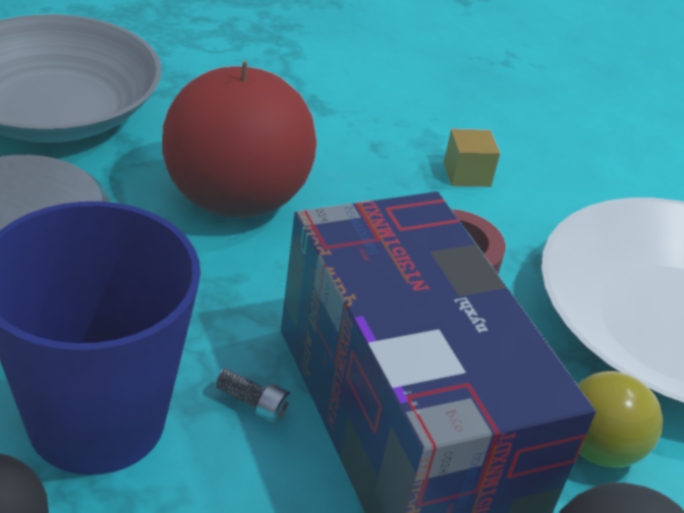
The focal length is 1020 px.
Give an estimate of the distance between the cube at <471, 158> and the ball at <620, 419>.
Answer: about 0.202m
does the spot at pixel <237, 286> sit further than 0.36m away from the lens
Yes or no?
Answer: yes
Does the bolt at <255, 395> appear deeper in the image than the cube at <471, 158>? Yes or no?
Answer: no
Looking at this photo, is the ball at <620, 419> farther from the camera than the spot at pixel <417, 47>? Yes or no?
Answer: no
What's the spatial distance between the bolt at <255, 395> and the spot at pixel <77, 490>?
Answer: about 0.083m
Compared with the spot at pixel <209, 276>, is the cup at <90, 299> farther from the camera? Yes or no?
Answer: no
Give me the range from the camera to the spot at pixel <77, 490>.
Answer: about 0.396m
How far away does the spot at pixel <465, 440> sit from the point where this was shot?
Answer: about 0.347m
